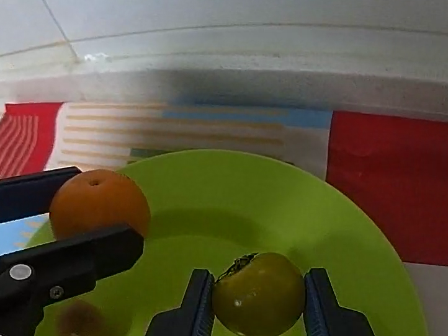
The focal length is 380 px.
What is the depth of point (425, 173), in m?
0.18
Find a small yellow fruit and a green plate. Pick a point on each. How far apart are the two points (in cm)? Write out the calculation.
Small yellow fruit: at (257, 297), depth ~ 10.7 cm
Green plate: at (219, 205), depth ~ 18.7 cm
Gap in the image plane ~ 2.8 cm
Depth gap = 18.7 - 10.7 = 8.0 cm
Straight-line distance = sqrt(gap in the image plane**2 + depth gap**2) = sqrt(2.8**2 + 8.0**2) = 8.5 cm
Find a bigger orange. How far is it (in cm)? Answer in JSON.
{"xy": [95, 199], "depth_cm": 13.1}
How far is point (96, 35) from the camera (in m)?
0.23
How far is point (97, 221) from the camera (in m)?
0.13
